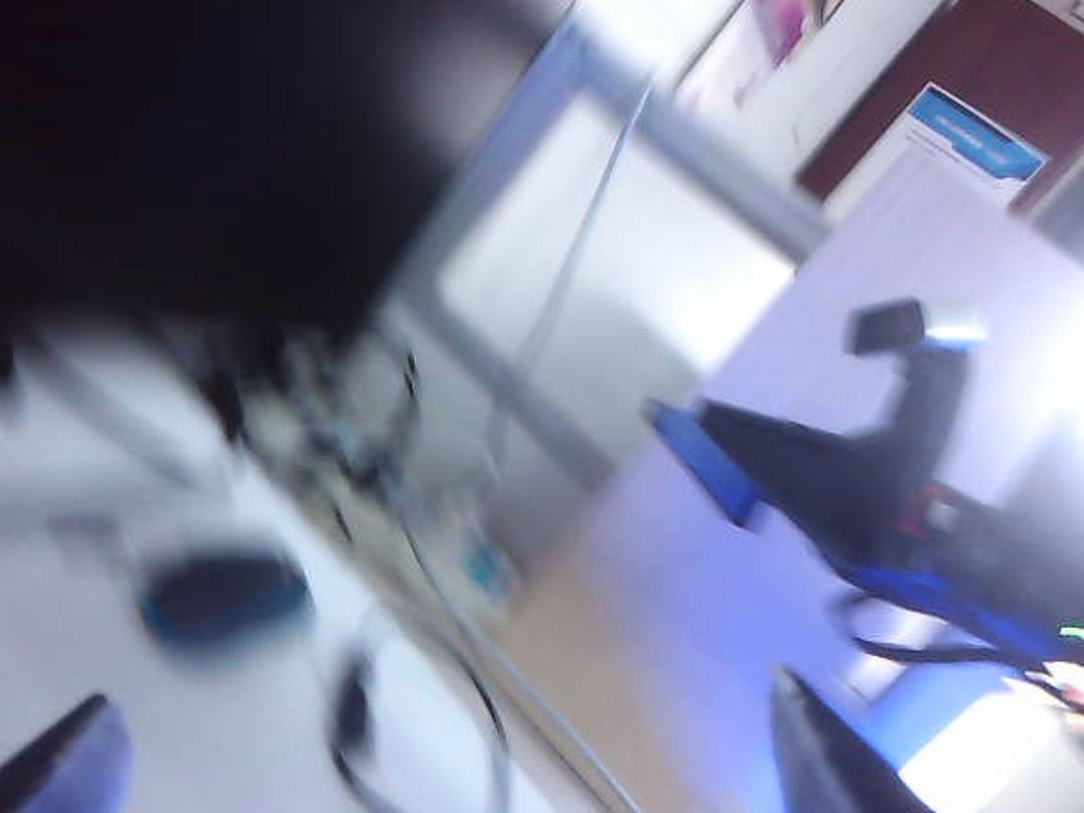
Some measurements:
How much is the width of the blue-and-black mouse? Measure in centimeters. Return JSON.
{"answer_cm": 4.8}

How big is the blue-and-black mouse along its longest side? Measure in centimeters. Return JSON.
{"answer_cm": 8.2}

For this image, determine the depth of the blue-and-black mouse. Measure in centimeters. Return JSON.
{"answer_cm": 43.8}

